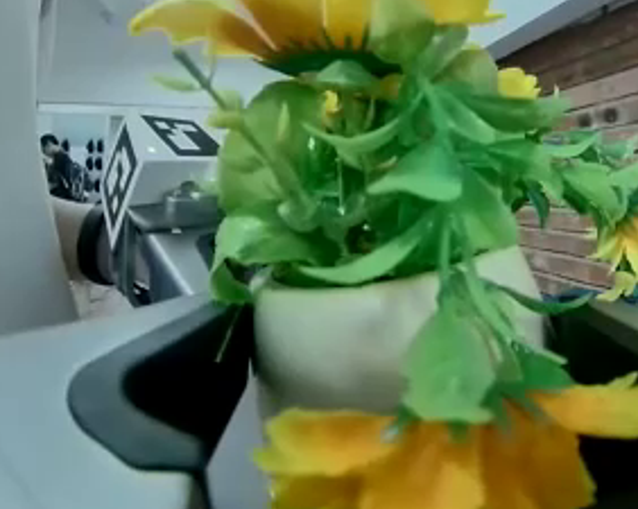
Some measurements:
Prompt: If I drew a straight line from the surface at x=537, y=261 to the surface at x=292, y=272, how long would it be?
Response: Roughly 0.910 m

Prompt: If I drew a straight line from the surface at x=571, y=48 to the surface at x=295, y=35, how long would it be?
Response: Roughly 0.827 m

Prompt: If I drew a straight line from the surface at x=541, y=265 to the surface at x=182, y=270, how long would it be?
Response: Roughly 0.893 m

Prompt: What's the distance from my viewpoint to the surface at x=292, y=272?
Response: Roughly 0.099 m

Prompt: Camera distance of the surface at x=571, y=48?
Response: Roughly 0.536 m

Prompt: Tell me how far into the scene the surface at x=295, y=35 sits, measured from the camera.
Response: Roughly 0.077 m

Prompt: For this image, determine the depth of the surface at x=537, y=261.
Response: Roughly 0.807 m

